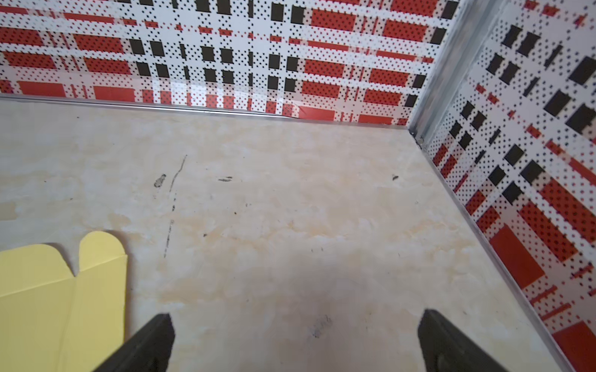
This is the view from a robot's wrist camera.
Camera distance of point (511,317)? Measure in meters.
0.241 m
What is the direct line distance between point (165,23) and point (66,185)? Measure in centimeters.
26.0 cm
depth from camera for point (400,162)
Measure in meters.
0.388 m
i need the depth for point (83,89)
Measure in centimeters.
43.1 cm
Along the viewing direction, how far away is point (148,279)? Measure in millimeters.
220 mm
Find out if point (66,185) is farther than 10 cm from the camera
yes
